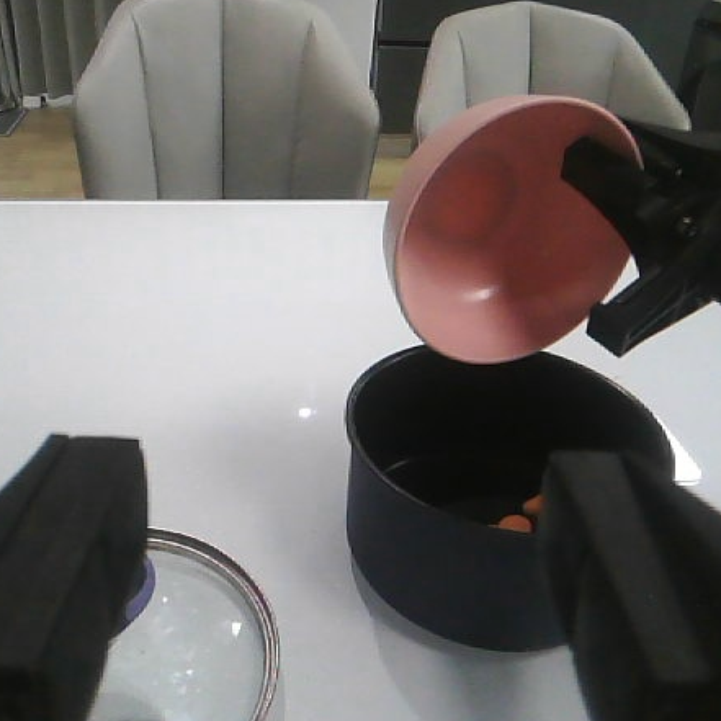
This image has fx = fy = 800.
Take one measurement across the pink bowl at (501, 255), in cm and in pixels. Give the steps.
True span ~ 12.5 cm
Edges: (492, 361), (524, 95)
Span in the image = sqrt((524 - 492)**2 + (361 - 95)**2) = 268 px
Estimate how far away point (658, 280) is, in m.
0.333
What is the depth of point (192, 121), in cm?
133.8
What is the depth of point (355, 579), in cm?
43.8
